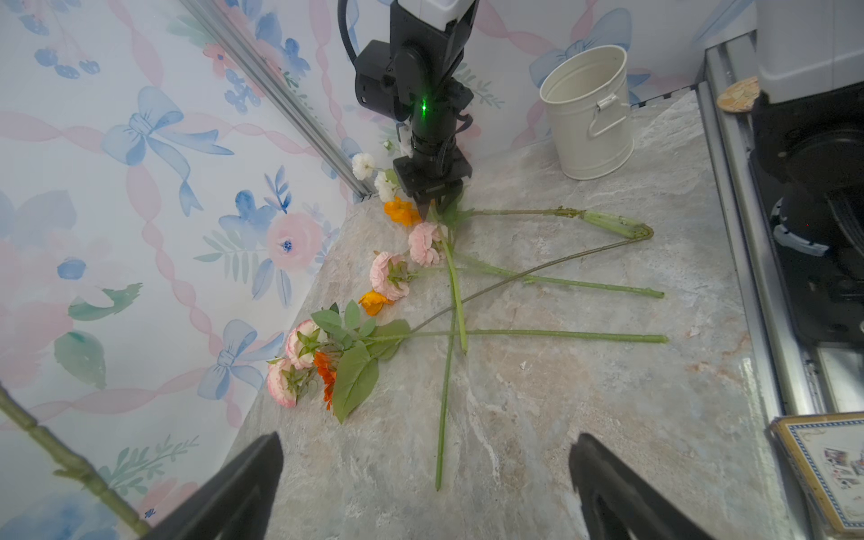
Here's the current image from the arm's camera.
how about the white bucket at pixel (588, 111), up or down from the gripper's centerline in the gripper cam? Up.
Along the gripper's pointing direction, how far is the fingertip plane from the white bucket at pixel (588, 111)? 329 mm.
Is it a move to the right to line the TCP up with the white bucket at pixel (588, 111)? Write 1 for yes and 0 for no. 1
